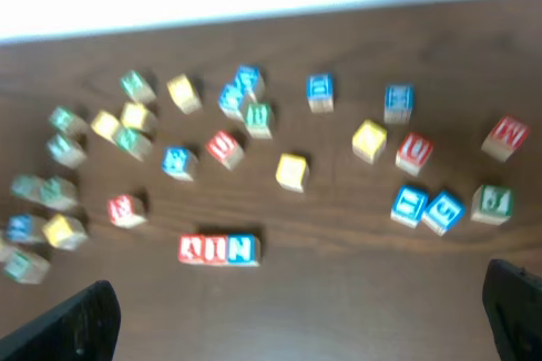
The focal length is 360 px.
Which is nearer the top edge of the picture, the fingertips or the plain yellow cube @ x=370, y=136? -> the plain yellow cube @ x=370, y=136
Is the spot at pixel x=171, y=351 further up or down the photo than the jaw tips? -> down
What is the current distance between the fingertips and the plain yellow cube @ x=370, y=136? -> approximately 34.2 centimetres
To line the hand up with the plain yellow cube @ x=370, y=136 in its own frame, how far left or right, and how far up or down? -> 9.2 centimetres right / 6.6 centimetres down
